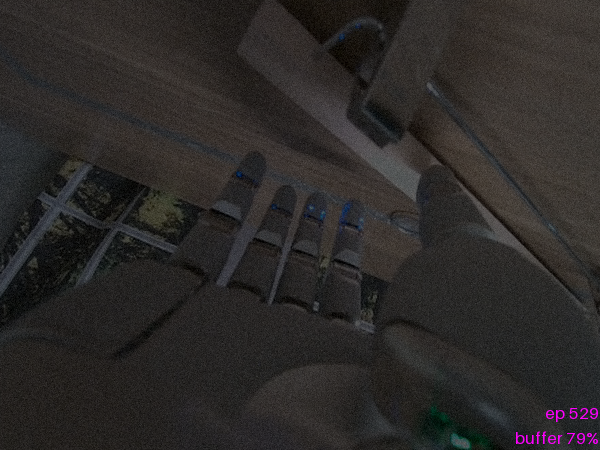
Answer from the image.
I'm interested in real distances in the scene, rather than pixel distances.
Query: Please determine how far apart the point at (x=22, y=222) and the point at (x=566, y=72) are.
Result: 62.6 cm
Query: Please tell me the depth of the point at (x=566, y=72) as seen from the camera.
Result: 9.0 cm
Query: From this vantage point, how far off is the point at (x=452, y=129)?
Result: 12.9 cm
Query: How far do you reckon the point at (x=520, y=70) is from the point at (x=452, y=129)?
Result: 3.5 cm
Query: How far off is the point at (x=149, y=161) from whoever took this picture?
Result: 36.9 cm
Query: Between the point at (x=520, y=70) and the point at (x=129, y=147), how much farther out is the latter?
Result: 25.5 cm
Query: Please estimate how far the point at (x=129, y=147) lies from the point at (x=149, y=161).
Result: 2.5 cm
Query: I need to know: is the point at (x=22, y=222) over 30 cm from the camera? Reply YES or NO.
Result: YES
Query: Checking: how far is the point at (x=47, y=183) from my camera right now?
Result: 49.6 cm
